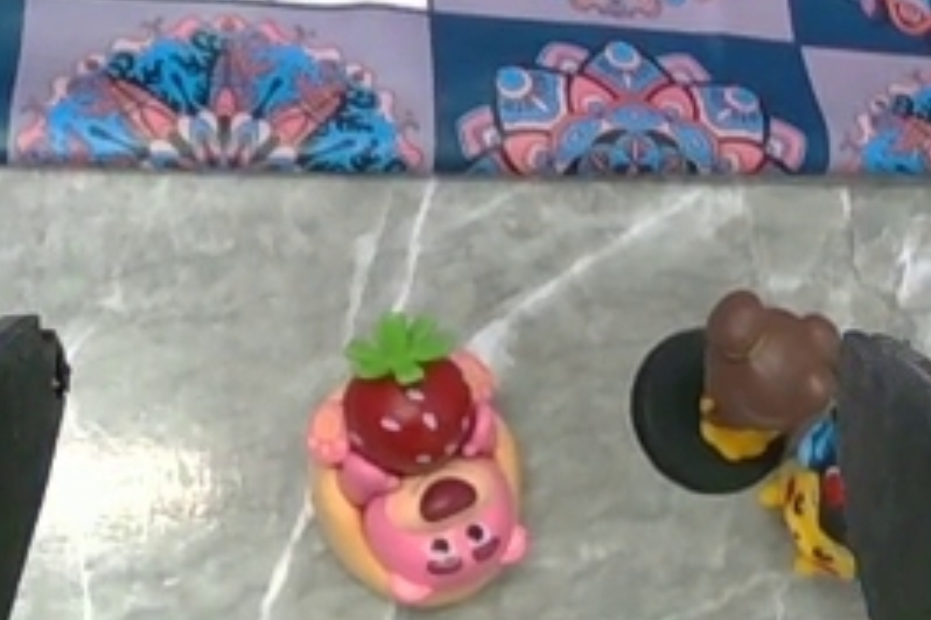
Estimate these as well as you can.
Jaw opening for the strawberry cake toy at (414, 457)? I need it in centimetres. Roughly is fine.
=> 5 cm
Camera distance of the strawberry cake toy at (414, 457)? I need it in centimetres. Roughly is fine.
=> 32 cm from the camera.
